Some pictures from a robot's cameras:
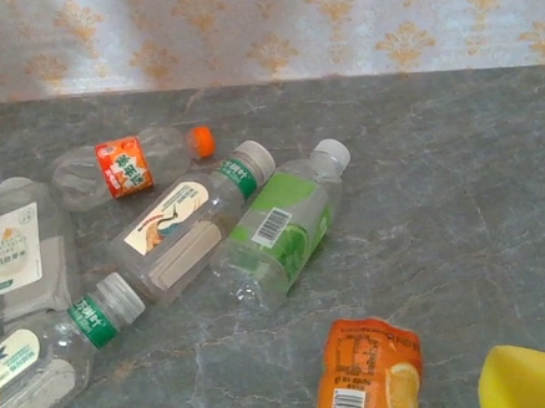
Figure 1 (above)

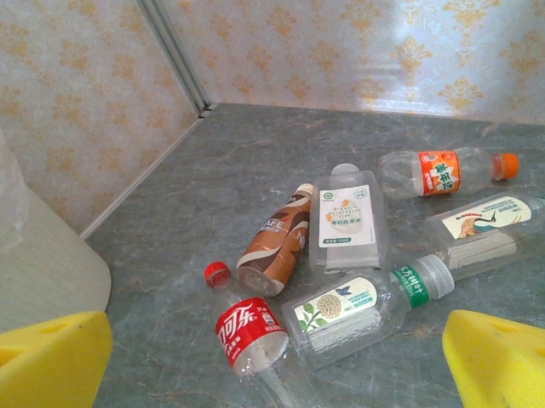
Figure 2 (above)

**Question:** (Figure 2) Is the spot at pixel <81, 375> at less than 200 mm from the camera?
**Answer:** yes

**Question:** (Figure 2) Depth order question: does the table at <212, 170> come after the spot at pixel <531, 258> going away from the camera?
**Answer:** yes

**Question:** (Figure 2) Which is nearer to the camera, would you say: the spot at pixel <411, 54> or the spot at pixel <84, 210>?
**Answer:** The spot at pixel <411, 54> sits closer.

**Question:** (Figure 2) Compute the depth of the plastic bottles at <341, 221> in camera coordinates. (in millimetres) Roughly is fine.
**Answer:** Depth: 379 mm.

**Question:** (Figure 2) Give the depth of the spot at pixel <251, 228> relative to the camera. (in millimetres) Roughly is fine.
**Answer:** About 481 mm.

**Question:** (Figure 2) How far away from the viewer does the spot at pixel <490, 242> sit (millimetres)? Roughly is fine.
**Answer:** It's roughly 306 mm from the lens.

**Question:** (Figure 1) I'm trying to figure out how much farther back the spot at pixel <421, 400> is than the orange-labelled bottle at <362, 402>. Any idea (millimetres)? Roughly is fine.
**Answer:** About 55 mm.

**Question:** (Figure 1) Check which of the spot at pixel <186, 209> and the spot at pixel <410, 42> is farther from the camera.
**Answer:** It would be the spot at pixel <410, 42>.

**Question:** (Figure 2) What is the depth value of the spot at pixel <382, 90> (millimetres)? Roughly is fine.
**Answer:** Estimated at 552 mm.

